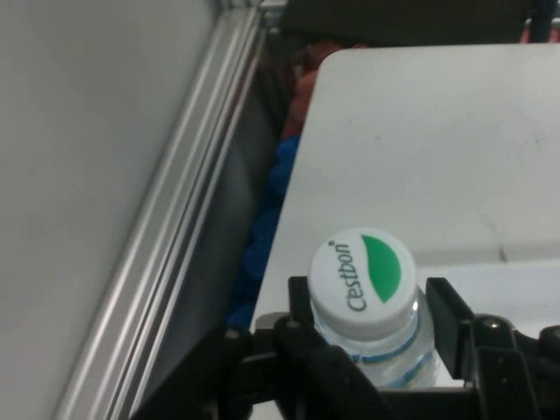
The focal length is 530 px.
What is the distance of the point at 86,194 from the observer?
58.9 cm

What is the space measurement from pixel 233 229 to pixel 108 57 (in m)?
0.36

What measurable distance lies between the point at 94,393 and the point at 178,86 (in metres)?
0.42

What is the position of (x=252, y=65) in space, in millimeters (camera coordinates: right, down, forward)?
(-43, -222, 815)

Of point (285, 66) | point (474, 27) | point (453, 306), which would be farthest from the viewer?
point (285, 66)

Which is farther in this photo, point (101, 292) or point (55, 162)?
point (101, 292)

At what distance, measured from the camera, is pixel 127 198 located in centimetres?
66.1

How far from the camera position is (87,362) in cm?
58.3

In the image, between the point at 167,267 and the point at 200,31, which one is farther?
the point at 200,31

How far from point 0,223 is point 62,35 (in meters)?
0.20

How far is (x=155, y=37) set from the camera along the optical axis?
68.6 centimetres

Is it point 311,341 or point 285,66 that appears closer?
point 311,341

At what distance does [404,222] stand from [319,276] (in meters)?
0.38

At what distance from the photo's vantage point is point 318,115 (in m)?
0.63

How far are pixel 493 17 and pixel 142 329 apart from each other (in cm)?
57.5

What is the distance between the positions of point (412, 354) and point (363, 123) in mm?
468

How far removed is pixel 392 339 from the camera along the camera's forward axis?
0.16m

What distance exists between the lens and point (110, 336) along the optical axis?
0.60 m

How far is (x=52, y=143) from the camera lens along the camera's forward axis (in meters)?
0.54

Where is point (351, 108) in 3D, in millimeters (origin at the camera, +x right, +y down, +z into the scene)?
(83, -120, 625)

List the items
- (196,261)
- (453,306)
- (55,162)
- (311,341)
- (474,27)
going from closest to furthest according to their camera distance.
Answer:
(311,341), (453,306), (55,162), (474,27), (196,261)

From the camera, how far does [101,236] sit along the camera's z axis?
62.1 cm

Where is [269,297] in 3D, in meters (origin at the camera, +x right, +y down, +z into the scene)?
(-0.011, 0.087, 0.521)
